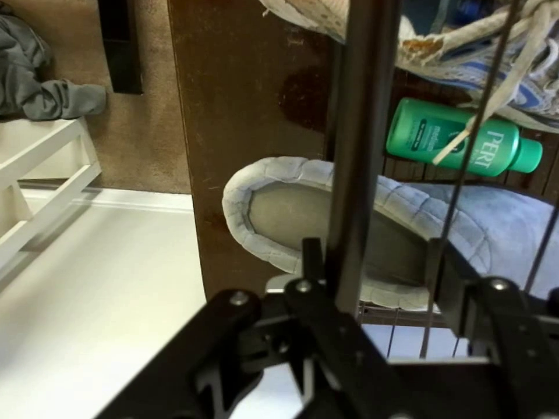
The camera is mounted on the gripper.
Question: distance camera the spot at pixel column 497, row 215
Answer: 10.4 inches

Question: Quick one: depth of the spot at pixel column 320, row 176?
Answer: 10.3 inches

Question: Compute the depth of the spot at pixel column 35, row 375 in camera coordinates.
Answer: 32.3 inches

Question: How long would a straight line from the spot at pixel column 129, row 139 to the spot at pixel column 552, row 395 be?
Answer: 55.1 inches

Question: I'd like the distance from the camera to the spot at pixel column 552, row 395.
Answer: 2.8 inches

